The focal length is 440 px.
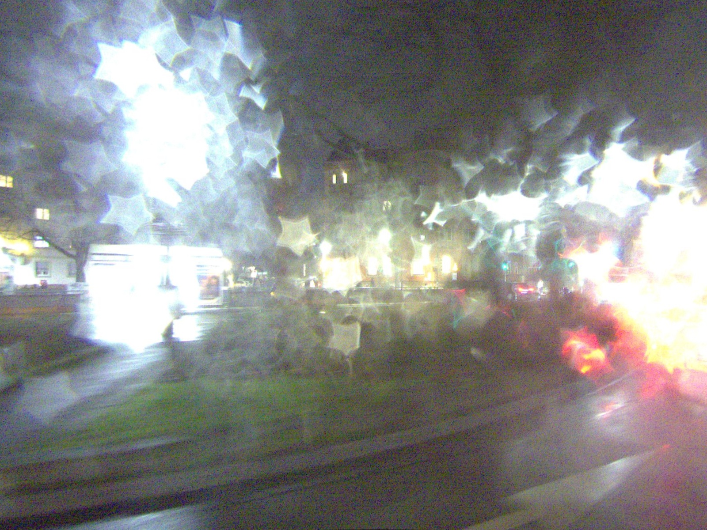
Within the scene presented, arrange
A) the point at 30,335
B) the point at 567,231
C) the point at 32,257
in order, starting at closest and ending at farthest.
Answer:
the point at 30,335
the point at 567,231
the point at 32,257

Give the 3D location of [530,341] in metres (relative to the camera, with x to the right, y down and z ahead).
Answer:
(2.96, 1.23, 7.10)

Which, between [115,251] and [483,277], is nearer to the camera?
[483,277]

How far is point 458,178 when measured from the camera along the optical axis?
1010 centimetres

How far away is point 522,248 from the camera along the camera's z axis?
190 ft

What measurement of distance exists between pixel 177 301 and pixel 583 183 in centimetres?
1260

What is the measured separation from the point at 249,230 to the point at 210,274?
70.5ft

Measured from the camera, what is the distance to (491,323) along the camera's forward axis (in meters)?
8.95

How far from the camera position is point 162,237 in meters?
11.9

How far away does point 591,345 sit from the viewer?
7918mm

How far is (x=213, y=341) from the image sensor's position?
25.6 feet

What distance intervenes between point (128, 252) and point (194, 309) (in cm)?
357

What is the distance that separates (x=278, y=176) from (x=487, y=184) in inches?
228

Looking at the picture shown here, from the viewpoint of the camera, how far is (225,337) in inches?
306

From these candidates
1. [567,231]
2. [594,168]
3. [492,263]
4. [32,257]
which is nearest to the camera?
[492,263]

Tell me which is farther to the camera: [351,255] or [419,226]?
[351,255]

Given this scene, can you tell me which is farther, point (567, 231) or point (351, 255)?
point (351, 255)

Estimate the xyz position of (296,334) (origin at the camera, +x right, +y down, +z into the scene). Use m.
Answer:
(-0.98, 1.15, 7.64)

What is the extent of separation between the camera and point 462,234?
181ft

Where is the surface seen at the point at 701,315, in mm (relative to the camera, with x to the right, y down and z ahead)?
(4913, 687, 5864)

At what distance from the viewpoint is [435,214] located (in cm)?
5339

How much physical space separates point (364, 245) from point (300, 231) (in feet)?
50.0

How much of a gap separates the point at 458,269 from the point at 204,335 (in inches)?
1958
